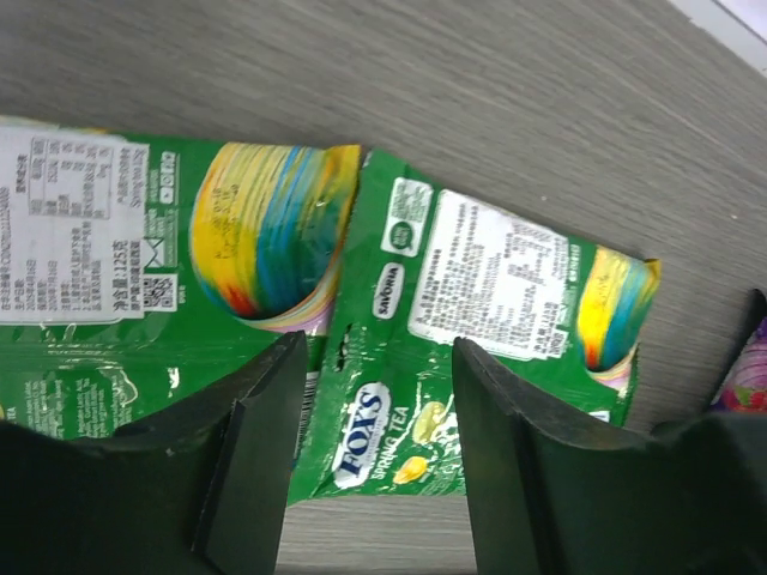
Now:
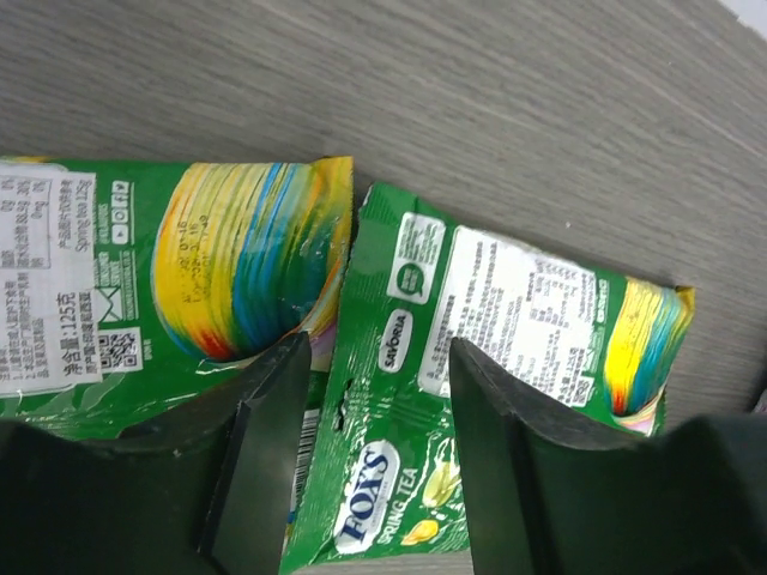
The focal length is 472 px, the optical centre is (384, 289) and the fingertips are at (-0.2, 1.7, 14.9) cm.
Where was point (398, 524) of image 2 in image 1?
[391, 459]
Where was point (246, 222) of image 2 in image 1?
[269, 192]
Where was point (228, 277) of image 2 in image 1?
[253, 238]
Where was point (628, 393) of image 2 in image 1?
[600, 349]
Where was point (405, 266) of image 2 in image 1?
[397, 224]
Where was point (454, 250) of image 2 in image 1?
[440, 210]
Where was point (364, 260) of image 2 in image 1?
[363, 224]
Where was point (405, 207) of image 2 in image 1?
[397, 173]
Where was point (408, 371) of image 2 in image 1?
[399, 318]
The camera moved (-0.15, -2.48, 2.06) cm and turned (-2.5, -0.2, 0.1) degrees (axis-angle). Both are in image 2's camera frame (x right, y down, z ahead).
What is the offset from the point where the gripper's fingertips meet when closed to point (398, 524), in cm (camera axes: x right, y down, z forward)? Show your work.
Same point in image 1: (391, 459)
Lens distortion: small
With the camera's turn undone = (391, 459) rotated by (2.5, 0.2, -0.1) degrees = (393, 436)
Disparity in y = 436 − 524 = -88 px
Pixels from centre = 436 − 289 = 147 px
Depth = (focal length × move down − pixels from centre × move ahead) ÷ disparity = (472 × (-2.48) − 147 × 2.06) ÷ (-88) = (-1170.56 − 302.82) ÷ (-88) = -1473.38 ÷ (-88) = 16.7 cm
Right of the camera = (x − centre x) × depth ÷ focal length = (398 − 384) × 16.7 ÷ 472 = 0.5 cm
Down from the camera = (y − centre y) × depth ÷ focal length = (524 − 289) × 16.7 ÷ 472 = 8.3 cm
Offset = (right, down, depth) − fingertips = (0.5, 8.3, 16.7) − (-0.2, 1.7, 14.9) = (0.7, 6.6, 1.8) cm
Is that point where the fingertips would close? no
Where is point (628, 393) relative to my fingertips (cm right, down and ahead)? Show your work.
Same point in image 1: (600, 349)
Lens distortion: small
With the camera's turn undone = (600, 349) rotated by (2.5, 0.2, -0.1) degrees = (601, 328)
Disparity in y = 328 − 393 = -65 px
Pixels from centre = 328 − 289 = 39 px
Depth = (focal length × move down − pixels from centre × move ahead) ÷ disparity = (472 × (-2.48) − 39 × 2.06) ÷ (-65) = (-1170.56 − 80.34) ÷ (-65) = -1250.9 ÷ (-65) = 19.2 cm
Right of the camera ≈ 10.1 cm
Down from the camera ≈ 4.3 cm
Offset = (right, down, depth) − fingertips = (10.1, 4.3, 19.2) − (-0.2, 1.7, 14.9) = (10.3, 2.6, 4.3) cm
Is that point where the fingertips would close? no
